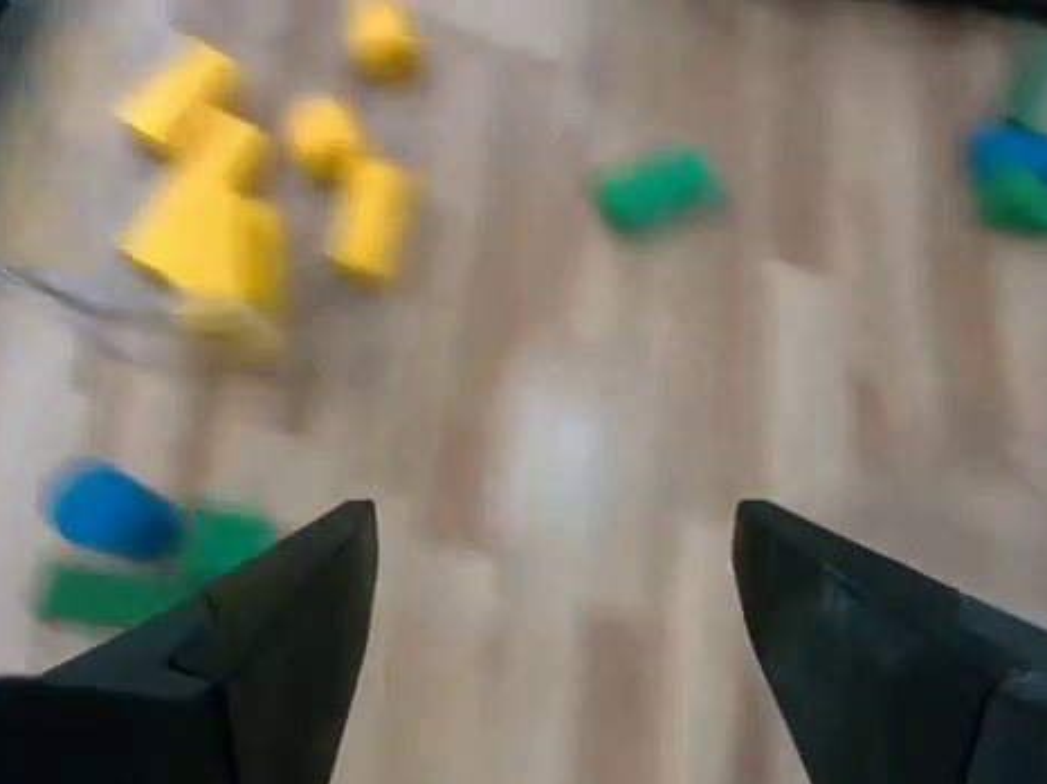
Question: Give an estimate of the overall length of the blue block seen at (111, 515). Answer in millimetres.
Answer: 51 millimeters.

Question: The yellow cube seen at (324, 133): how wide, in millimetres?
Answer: 42 millimeters.

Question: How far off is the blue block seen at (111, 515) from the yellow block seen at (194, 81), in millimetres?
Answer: 230 millimeters.

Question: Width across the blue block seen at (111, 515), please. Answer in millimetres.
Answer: 28 millimeters.

